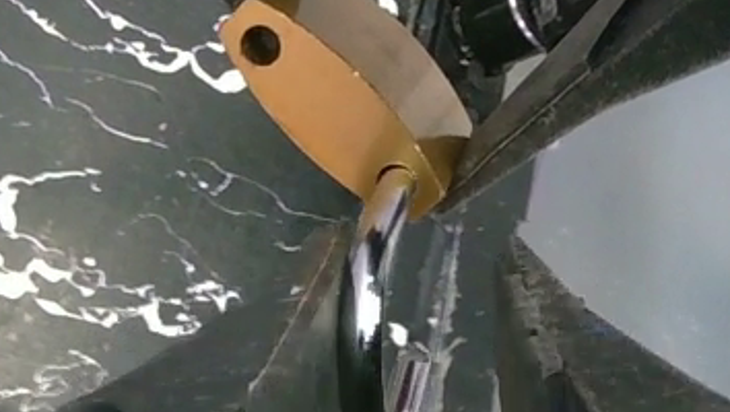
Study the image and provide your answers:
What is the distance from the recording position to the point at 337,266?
0.124 metres

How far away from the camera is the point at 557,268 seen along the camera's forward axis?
0.652 m

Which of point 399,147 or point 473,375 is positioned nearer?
point 399,147

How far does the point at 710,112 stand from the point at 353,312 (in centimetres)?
81.3

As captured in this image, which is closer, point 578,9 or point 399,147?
point 399,147

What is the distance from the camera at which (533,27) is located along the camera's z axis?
0.576m

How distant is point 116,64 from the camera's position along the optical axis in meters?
0.455

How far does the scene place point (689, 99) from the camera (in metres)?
0.838

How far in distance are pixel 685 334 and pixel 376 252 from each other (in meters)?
0.673

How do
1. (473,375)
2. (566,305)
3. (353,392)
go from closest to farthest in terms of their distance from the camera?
(566,305) < (353,392) < (473,375)

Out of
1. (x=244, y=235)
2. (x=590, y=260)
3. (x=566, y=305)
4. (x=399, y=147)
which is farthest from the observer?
(x=590, y=260)

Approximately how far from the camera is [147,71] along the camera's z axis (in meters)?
0.464

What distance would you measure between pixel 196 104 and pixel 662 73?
0.368 meters

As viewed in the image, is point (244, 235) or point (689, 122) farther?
point (689, 122)

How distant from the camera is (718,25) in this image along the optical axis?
13.2cm

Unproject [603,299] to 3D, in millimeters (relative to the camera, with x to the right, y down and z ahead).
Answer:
(184, 72, 681)

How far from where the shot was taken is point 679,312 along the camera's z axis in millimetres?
748

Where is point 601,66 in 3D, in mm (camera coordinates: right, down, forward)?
(39, -23, 144)

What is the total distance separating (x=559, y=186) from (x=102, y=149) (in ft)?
1.183

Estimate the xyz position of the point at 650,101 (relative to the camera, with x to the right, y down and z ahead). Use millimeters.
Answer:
(260, -94, 790)

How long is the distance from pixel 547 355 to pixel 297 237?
419 mm

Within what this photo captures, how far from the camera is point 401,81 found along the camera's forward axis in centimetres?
16.3

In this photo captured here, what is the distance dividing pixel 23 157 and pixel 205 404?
368 mm
